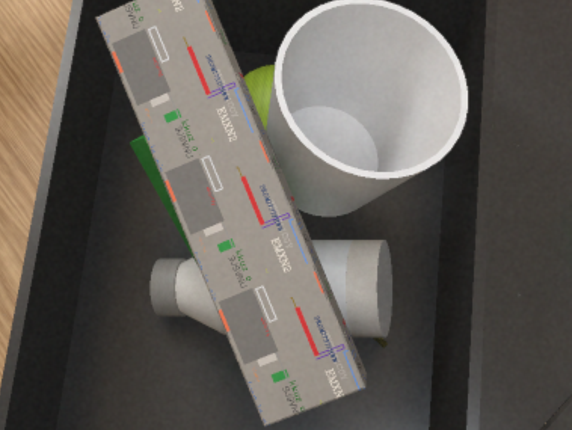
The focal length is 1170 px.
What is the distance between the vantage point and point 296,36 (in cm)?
52.1

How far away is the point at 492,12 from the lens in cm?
55.8

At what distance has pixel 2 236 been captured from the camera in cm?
63.9

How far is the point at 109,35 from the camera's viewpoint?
495 mm

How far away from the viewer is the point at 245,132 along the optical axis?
1.614 feet

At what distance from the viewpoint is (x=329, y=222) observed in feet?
2.112

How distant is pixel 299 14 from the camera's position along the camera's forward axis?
2.075 feet

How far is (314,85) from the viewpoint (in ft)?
1.904
